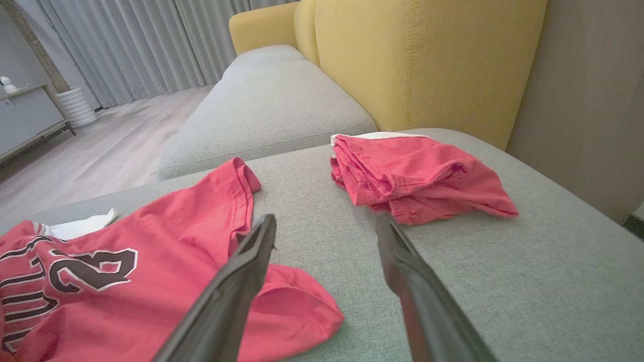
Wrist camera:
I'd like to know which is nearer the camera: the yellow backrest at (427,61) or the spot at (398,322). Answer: The spot at (398,322).
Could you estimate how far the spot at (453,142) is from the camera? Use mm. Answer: 407 millimeters.
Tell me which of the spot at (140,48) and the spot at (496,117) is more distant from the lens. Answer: The spot at (140,48).
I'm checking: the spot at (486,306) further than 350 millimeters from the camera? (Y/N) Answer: N.
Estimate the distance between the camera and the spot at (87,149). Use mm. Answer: 1915 millimeters.
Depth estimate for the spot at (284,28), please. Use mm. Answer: 2307 millimeters.
